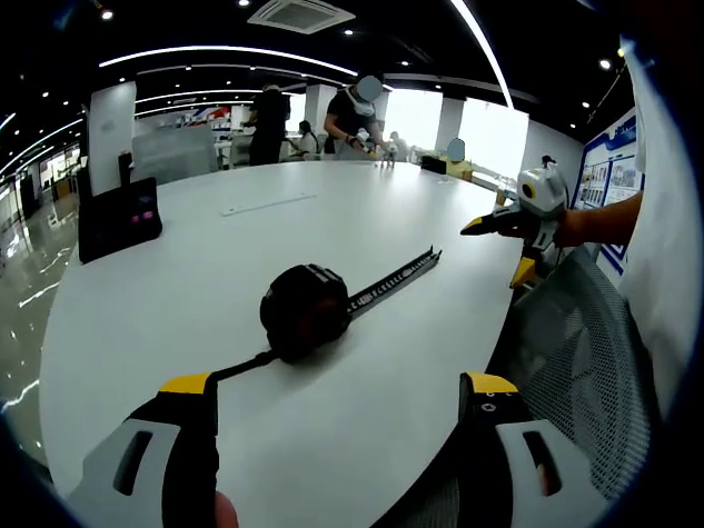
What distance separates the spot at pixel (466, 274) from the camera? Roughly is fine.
around 0.41 metres
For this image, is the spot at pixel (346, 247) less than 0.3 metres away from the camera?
nope
